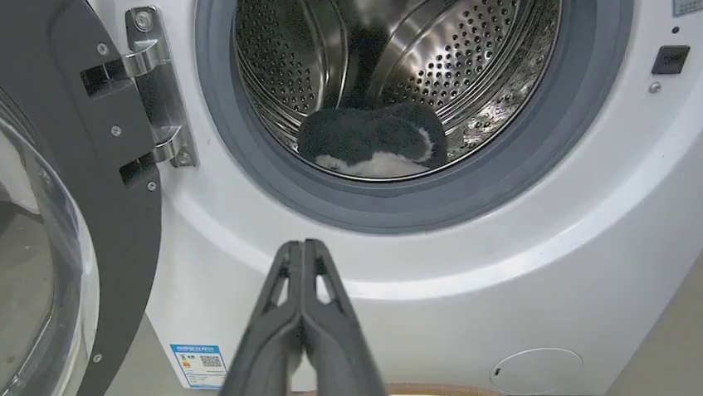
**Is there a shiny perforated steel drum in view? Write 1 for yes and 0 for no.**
1

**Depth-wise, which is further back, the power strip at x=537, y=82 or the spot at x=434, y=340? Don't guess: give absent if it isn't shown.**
absent

